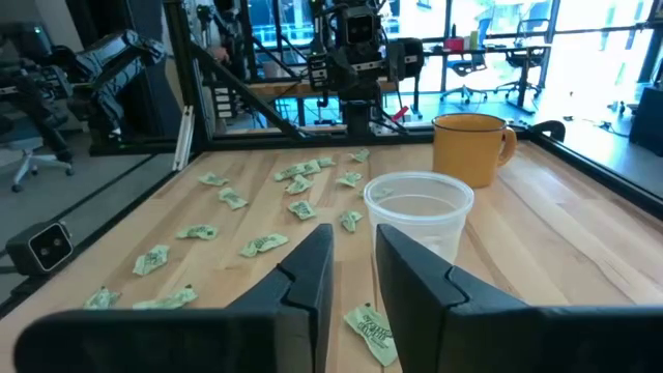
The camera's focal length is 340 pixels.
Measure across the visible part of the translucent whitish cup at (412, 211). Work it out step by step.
True span: about 9.1 cm
Edges: (365, 201), (464, 222)
Apparent span = sqrt((464 - 365)^2 + (222 - 201)^2) = 101 px
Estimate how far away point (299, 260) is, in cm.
7.9
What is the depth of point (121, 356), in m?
0.037
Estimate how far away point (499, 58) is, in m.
4.049
